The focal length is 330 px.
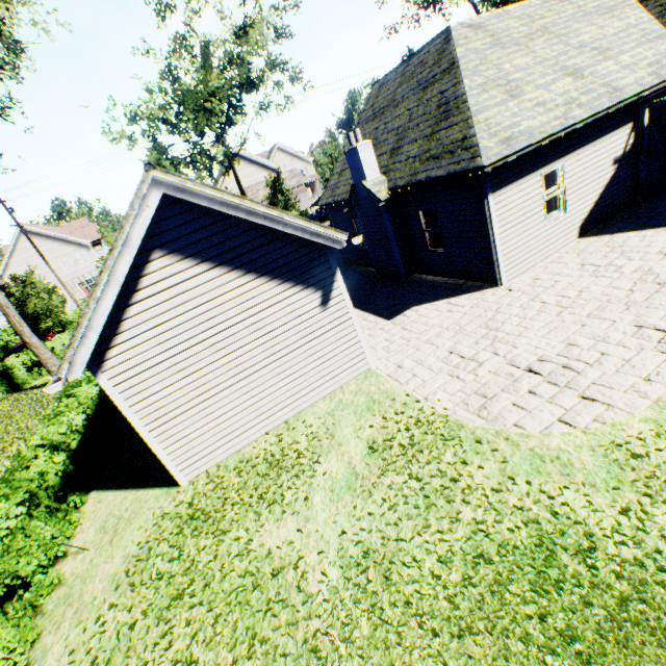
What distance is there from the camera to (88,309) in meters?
5.30

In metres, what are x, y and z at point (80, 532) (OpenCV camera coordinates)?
(-5.39, 4.26, 7.12)

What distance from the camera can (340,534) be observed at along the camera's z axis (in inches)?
196

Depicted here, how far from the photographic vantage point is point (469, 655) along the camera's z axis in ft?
11.0

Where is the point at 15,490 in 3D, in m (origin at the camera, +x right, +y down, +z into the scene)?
(-5.91, 2.93, 6.19)

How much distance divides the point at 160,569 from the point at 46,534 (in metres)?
2.62

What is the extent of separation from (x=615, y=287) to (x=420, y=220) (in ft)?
20.0

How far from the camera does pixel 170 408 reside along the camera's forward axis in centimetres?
679

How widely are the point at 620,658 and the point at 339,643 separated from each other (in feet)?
8.98

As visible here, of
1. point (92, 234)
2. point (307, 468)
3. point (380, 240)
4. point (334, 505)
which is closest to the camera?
point (334, 505)

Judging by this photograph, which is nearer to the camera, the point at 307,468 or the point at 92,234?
the point at 307,468

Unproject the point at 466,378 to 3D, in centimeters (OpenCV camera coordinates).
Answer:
(281, 95, 701)

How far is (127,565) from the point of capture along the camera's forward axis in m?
5.92

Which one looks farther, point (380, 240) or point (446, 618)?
point (380, 240)

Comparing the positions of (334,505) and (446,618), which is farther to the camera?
(334,505)

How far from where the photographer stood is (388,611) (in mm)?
3955

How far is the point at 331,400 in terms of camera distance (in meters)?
8.09

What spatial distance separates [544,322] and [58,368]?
31.6ft

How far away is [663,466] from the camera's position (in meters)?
4.23

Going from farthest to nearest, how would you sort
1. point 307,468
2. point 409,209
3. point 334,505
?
point 409,209, point 307,468, point 334,505

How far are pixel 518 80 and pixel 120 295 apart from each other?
12941mm

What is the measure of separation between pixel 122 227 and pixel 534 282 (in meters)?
10.0

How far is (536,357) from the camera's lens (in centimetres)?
679
